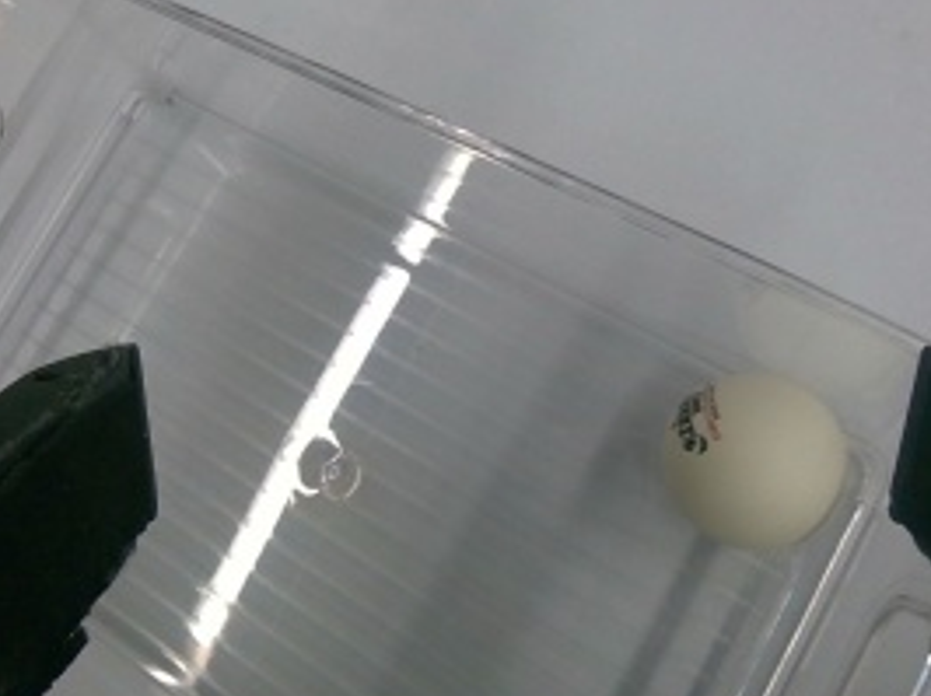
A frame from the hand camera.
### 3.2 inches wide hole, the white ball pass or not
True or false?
true

